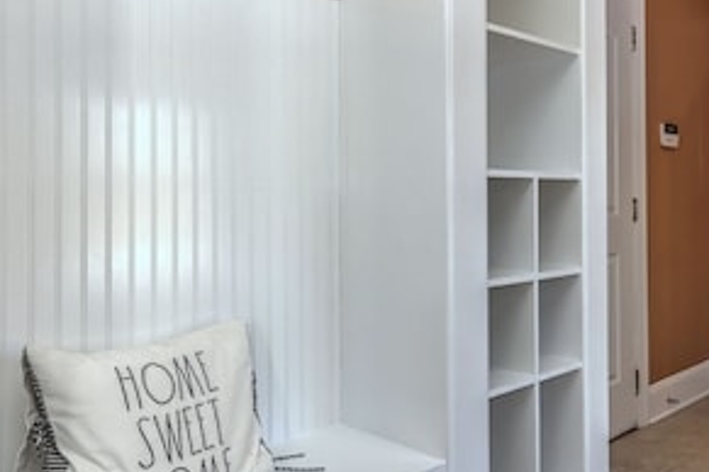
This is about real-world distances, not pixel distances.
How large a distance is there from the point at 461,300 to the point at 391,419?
385 millimetres

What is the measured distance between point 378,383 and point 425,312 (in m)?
0.27

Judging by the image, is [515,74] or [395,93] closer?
[395,93]

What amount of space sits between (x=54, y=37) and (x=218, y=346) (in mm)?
726

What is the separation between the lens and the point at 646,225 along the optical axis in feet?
9.84

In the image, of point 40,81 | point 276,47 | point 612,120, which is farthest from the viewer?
point 612,120

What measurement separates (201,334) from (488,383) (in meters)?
0.72

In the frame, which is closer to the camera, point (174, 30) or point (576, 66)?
point (174, 30)

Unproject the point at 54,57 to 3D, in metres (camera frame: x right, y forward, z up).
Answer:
(-0.58, 1.53, 0.37)

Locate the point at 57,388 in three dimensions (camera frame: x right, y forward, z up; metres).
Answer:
(-0.53, 1.45, -0.28)

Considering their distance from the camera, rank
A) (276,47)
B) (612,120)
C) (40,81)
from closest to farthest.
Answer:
(40,81), (276,47), (612,120)

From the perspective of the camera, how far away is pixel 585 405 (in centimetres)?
202

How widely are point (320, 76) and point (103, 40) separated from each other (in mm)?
533

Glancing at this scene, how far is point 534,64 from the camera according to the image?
6.78 ft

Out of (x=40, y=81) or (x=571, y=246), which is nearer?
(x=40, y=81)

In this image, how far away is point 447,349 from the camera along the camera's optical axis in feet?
5.43

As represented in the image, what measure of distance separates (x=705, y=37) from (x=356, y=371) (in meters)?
2.76

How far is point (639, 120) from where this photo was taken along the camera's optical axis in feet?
9.51

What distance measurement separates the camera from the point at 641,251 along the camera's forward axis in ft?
9.71

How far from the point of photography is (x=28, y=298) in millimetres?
1529

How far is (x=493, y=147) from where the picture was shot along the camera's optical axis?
2.21 meters

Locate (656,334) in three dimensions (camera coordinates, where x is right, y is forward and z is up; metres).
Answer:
(1.44, 3.07, -0.48)

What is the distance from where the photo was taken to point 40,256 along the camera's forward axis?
1.54 m
